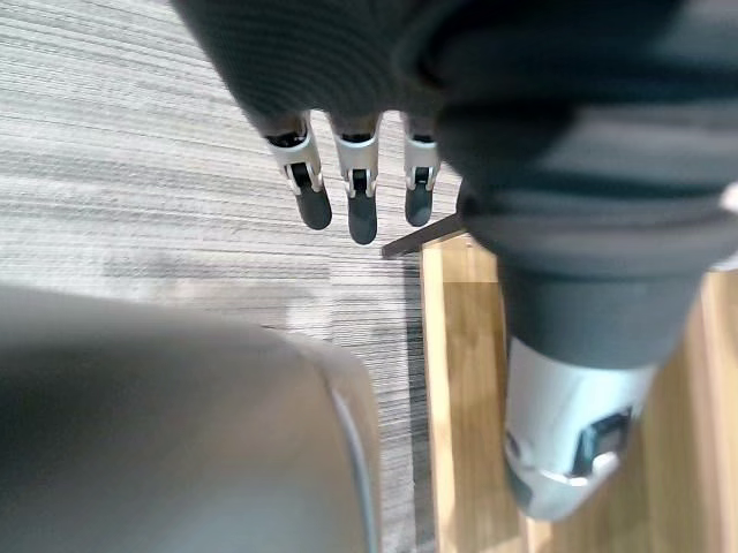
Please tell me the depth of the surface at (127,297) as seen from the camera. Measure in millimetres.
It's roughly 426 millimetres from the lens.
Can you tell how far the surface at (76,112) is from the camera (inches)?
It's 16.5 inches away.
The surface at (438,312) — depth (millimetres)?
It's about 510 millimetres away.
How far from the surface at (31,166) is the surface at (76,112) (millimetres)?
About 84 millimetres apart.
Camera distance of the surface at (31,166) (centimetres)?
Around 39.4 centimetres.
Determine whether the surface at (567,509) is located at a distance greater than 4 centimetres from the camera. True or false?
true
